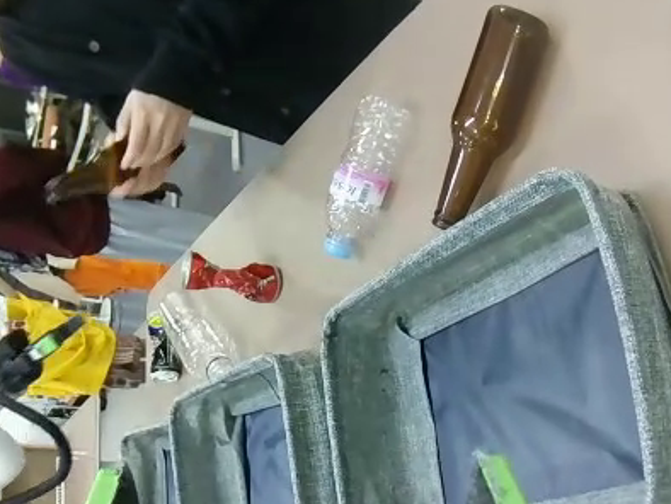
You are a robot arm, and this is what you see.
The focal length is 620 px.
**Which would the camera see as farther away: the surface at (331, 327) or the surface at (179, 307)?**
The surface at (179, 307).

**From where this photo was taken, how far away is the surface at (77, 211)? In cm, please. Round it.**
215 cm.

**From this vantage point, how far off is the surface at (177, 407)? In cm, please. Round it.**
79 cm.

**Is the surface at (384, 399) out past 100 cm from the camera? (yes/no)**
No.

